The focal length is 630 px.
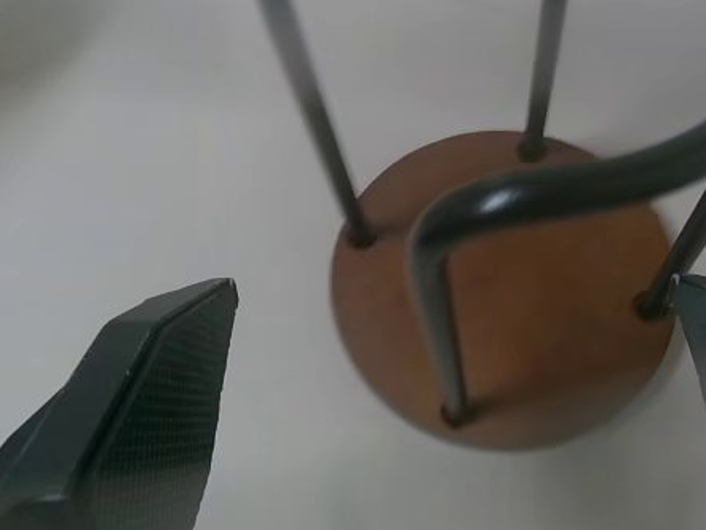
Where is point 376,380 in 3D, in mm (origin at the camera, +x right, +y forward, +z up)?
(7, 188, -34)

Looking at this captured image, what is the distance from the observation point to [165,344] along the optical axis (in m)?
0.075

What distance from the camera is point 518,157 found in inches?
8.30

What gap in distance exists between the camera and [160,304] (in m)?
0.086

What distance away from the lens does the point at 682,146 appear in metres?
0.078

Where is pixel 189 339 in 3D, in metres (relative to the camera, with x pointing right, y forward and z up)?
(-0.021, 0.082, -0.009)

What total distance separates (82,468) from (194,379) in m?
0.024

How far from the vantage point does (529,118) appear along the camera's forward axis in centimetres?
21.2

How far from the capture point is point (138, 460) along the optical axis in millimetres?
67

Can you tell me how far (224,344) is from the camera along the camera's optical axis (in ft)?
0.320

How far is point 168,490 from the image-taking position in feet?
0.242

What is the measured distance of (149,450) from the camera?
7.0 centimetres

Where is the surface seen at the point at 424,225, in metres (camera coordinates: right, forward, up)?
(0.010, 0.089, 0.006)
